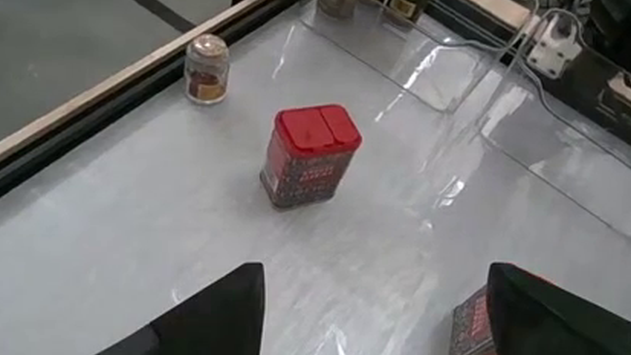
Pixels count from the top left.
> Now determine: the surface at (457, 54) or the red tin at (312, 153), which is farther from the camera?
surface at (457, 54)
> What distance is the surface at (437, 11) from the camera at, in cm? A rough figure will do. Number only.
71
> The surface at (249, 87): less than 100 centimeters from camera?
Yes
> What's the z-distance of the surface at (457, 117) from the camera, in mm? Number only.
587
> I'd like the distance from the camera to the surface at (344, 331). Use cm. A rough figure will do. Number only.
39
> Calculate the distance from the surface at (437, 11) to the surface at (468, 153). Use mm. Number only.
262
